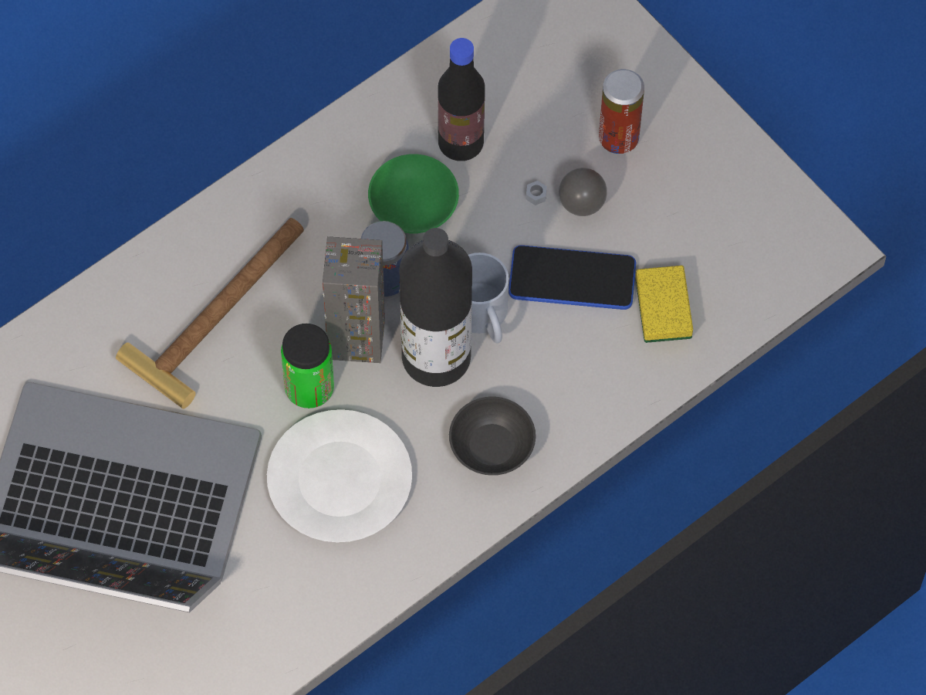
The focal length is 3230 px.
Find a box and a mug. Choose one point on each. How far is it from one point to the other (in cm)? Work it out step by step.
Box: pixel (354, 298), depth: about 394.1 cm
Mug: pixel (488, 295), depth: about 413.7 cm
Offset across the image: about 16.5 cm
Depth offset = 413.7 - 394.1 = 19.6 cm
Straight-line distance = sqrt(offset across the image^2 + depth offset^2) = sqrt(16.5^2 + 19.6^2) = 25.6 cm
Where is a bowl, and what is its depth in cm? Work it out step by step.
Pixel: (413, 192)
Edge pixels: (374, 173), (453, 211)
Span in pixels = sqrt((453 - 374)^2 + (211 - 173)^2) = 88 px
Actual span: about 11.4 cm
Depth = focal length * actual span / span in pixels = 3230 * 11.4 / 88 = 418.4 cm
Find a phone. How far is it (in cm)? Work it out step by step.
Pixel: (572, 277)
Edge pixels: (511, 271), (634, 283)
Span in pixels = sqrt((634 - 511)^2 + (283 - 271)^2) = 124 px
Actual span: about 15.8 cm
Depth = focal length * actual span / span in pixels = 3230 * 15.8 / 124 = 411.6 cm
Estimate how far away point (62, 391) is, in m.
4.06
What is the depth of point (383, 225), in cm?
407.3
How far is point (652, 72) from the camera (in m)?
4.29
